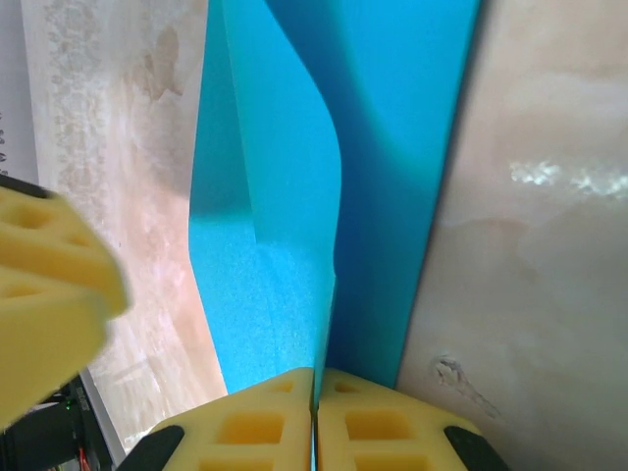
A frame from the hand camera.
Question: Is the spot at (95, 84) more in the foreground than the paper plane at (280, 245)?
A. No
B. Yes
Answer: A. No

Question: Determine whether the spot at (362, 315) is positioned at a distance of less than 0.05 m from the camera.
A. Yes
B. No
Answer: B. No

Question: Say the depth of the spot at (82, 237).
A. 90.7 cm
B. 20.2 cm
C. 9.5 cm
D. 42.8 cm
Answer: C. 9.5 cm

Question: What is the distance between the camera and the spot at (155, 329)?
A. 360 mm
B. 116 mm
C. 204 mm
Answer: C. 204 mm

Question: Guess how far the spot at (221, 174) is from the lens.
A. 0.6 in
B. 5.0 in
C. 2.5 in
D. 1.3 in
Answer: B. 5.0 in

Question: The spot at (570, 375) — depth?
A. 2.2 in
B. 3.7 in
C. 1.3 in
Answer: A. 2.2 in

